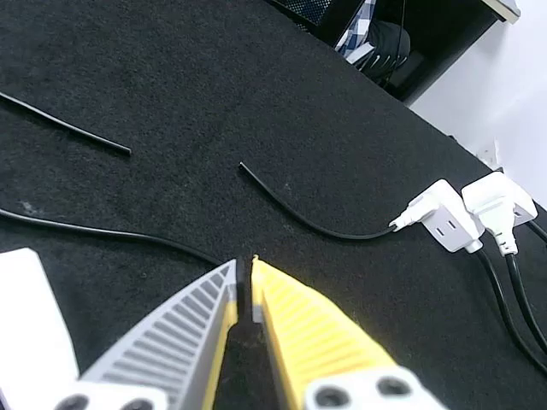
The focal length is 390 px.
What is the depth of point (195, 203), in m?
0.209
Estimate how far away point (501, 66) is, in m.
1.458
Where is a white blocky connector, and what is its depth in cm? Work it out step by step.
Position in the image: (439, 208)
Edges: (415, 198), (456, 250)
Size in the image = sqrt((456 - 415)^2 + (250 - 198)^2) = 66 px
Actual size: about 4.9 cm
Depth = focal length * actual size / size in the image = 390 * 4.9 / 66 = 29.0 cm
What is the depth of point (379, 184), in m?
0.301
